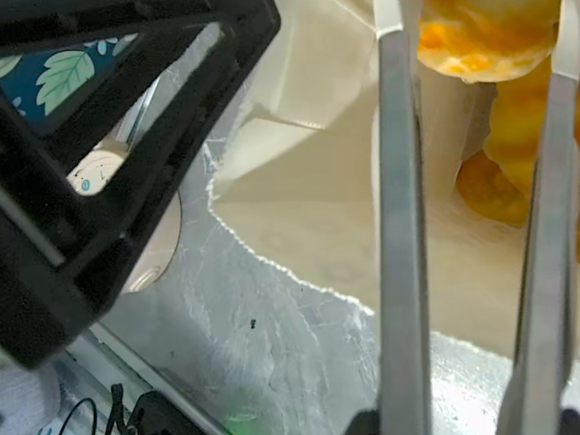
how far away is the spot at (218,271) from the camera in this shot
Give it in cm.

53 centimeters

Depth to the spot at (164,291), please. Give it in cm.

57 centimeters

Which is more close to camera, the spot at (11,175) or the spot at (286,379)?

the spot at (11,175)

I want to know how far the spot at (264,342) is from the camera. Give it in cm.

50 centimeters

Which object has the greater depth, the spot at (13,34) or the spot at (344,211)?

the spot at (344,211)

